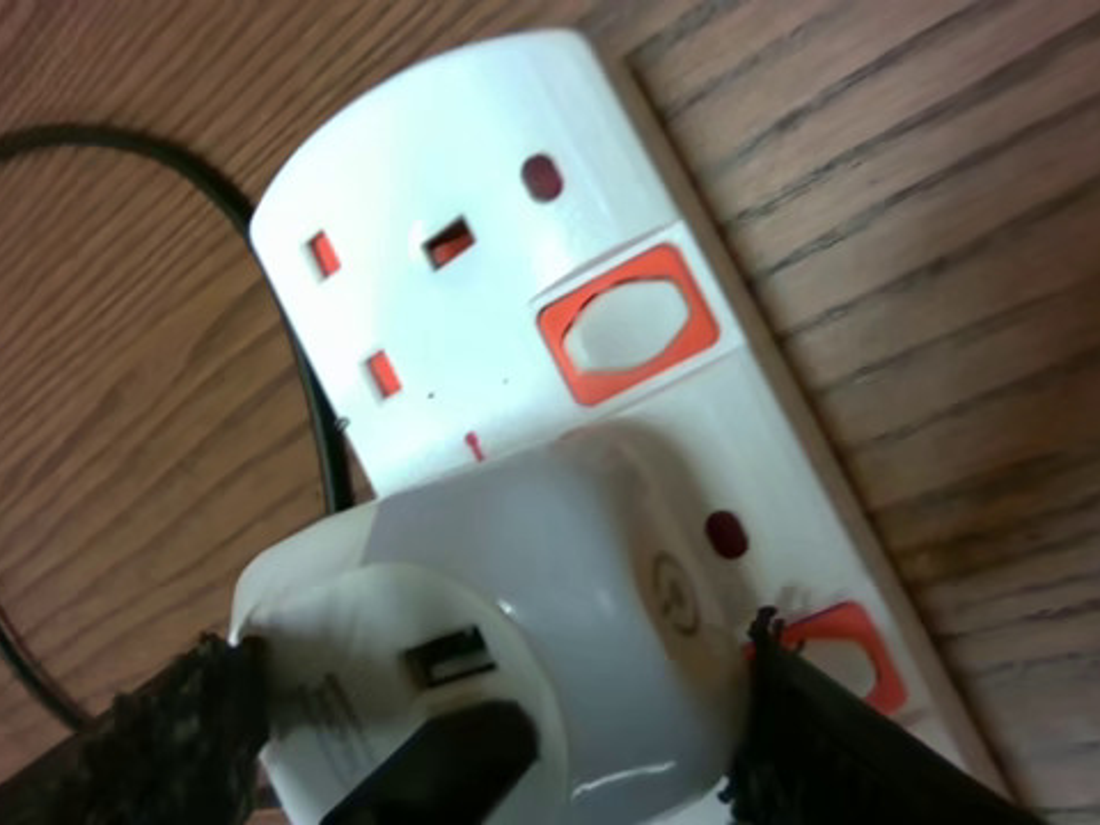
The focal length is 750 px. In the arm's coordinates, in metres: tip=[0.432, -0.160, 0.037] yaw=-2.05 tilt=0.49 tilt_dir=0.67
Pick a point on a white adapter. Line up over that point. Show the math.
White adapter: pixel (496, 619)
Where the gripper would land: (510, 681)
Gap right in the picture ≈ 0.005 m
Gap up in the picture ≈ 0.016 m
Picture right, in the arm's axes = (cos(yaw), sin(yaw)) = (cos(-2.05), sin(-2.05)) = (-0.461, -0.887)
Picture up, in the arm's axes = (-sin(yaw), cos(yaw)) = (0.887, -0.461)
Move = gap right × picture right + gap up × picture up = 0.005 × (-0.461, -0.887) + 0.016 × (0.887, -0.461) = (0.012, -0.012) m
Target = tip + move = (0.432, -0.160) + (0.012, -0.012) = (0.444, -0.172) m
Length of the move = √(0.012² + (-0.012)²) = 0.017 m
Already lined up (within 0.02 m)? 0.017 < 0.02, so yes
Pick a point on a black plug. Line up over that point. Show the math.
Black plug: pixel (441, 745)
Where the gripper would land: (510, 681)
Gap right in the picture ≈ 0.003 m
Gap up in the picture ≈ 0.005 m, ignoring height (the point only appears below the landing spot because of the viewpoint)
Picture right, in the arm's axes = (cos(yaw), sin(yaw)) = (cos(-2.05), sin(-2.05)) = (-0.461, -0.887)
Picture up, in the arm's axes = (-sin(yaw), cos(yaw)) = (0.887, -0.461)
Move = gap right × picture right + gap up × picture up = 0.003 × (-0.461, -0.887) + 0.005 × (0.887, -0.461) = (0.003, -0.005) m
Target = tip + move = (0.432, -0.160) + (0.003, -0.005) = (0.435, -0.165) m
Length of the move = √(0.003² + (-0.005)²) = 0.006 m
Already lined up (within 0.02 m)? 0.006 < 0.02, so yes
